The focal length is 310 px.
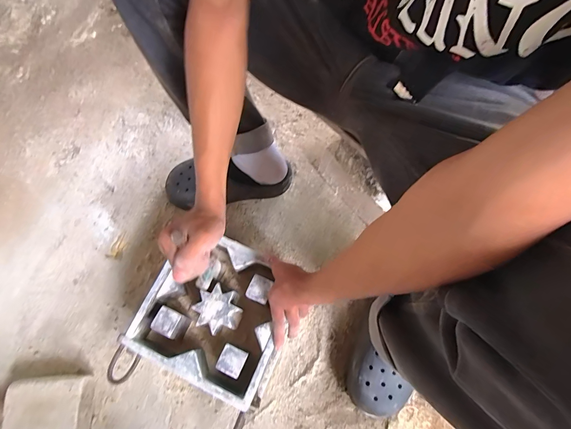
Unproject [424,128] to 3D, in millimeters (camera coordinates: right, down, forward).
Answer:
(138, -87, 327)

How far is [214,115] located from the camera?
389 millimetres

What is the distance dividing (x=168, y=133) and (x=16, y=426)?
65.3 centimetres

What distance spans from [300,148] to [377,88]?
38.4 centimetres

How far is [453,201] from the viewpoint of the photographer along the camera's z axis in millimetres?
211

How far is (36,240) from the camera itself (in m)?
0.645

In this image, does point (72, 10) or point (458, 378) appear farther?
point (72, 10)

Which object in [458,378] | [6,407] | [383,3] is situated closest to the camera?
[458,378]

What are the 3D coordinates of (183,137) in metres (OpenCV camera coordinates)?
(-0.252, -0.189, 0.747)

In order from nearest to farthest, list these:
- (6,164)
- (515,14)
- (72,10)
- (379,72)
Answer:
1. (515,14)
2. (379,72)
3. (6,164)
4. (72,10)

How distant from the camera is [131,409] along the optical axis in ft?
1.834

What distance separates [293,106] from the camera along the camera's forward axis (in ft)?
2.552

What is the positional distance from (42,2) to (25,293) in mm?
919

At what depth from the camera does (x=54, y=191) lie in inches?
27.03

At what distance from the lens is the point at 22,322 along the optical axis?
0.595 metres

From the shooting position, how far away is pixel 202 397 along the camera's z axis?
56.9cm

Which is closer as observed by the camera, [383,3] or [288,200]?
[383,3]

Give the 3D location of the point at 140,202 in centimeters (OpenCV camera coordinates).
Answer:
(-33.4, -2.9, 69.0)

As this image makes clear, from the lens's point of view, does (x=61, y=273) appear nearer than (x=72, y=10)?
Yes

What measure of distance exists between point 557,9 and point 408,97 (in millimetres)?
176

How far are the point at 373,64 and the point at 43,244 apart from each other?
726 mm

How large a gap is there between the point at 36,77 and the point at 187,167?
577 mm

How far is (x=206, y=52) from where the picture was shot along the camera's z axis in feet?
1.211
